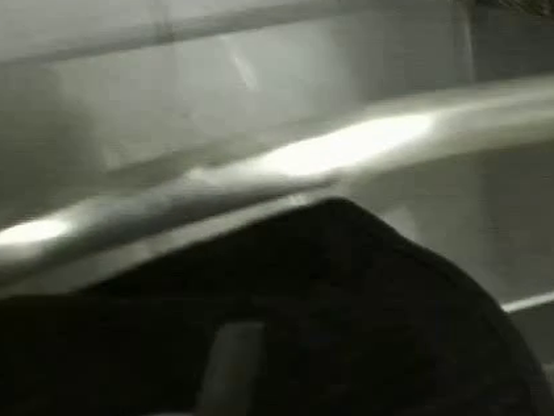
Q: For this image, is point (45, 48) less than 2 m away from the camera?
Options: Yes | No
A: Yes
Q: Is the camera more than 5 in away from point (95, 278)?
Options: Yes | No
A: Yes
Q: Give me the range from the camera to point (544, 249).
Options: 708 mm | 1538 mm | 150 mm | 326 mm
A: 326 mm
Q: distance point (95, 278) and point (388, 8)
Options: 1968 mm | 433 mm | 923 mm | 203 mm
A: 923 mm
